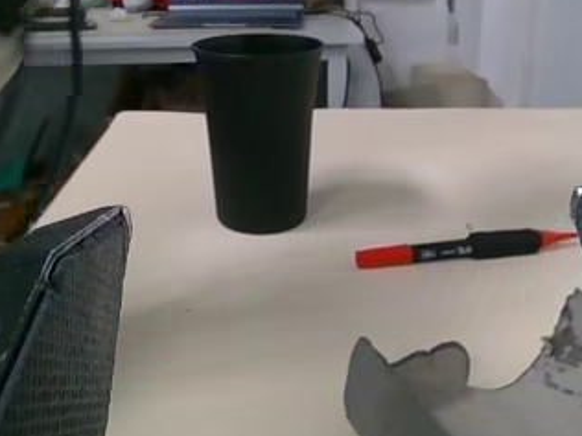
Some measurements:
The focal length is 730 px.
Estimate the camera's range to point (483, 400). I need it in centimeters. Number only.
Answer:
29.7
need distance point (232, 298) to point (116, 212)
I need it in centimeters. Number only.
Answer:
29.3
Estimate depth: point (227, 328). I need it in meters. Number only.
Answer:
0.355
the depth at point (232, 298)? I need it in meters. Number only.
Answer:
0.383
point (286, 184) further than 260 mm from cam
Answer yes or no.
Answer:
Yes
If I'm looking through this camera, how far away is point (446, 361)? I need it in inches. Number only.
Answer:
11.3
